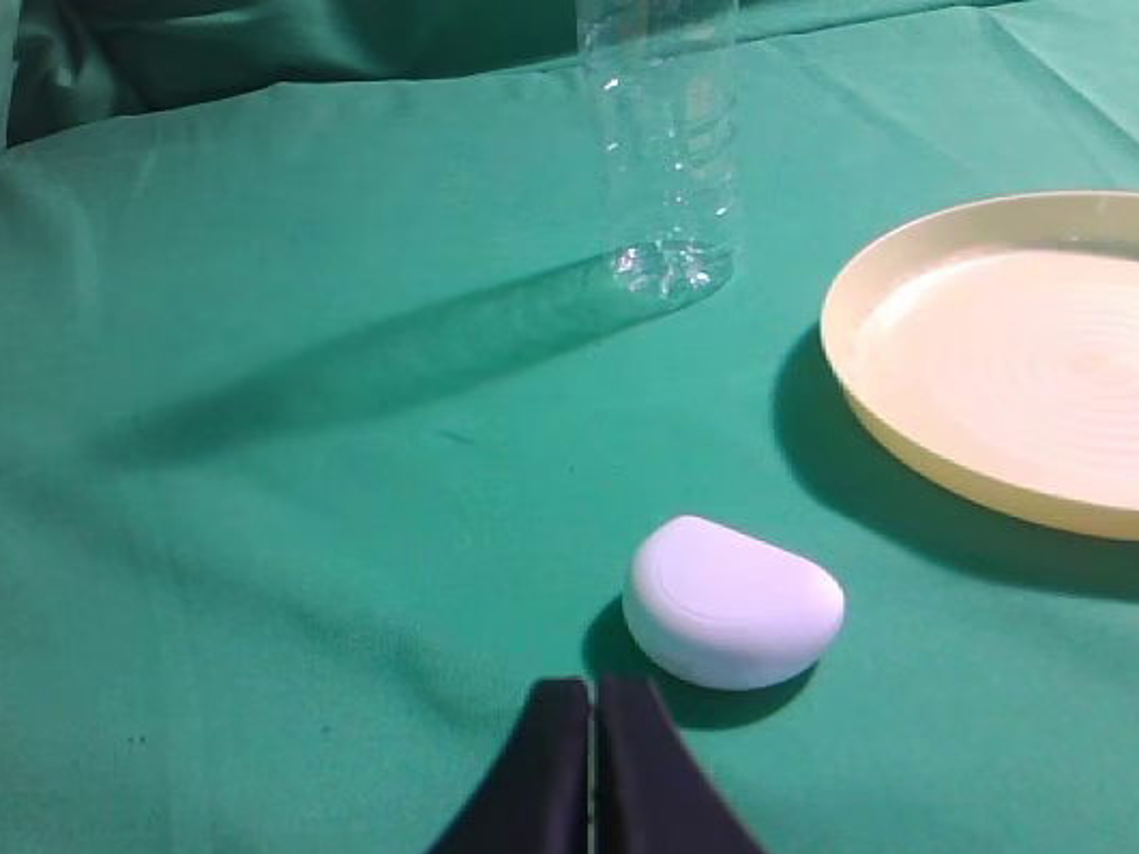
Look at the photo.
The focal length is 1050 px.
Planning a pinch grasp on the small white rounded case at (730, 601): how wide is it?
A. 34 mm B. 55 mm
B.
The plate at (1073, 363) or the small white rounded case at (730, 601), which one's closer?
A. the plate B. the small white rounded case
B.
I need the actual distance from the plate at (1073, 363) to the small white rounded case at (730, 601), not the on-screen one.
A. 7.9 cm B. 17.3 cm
B.
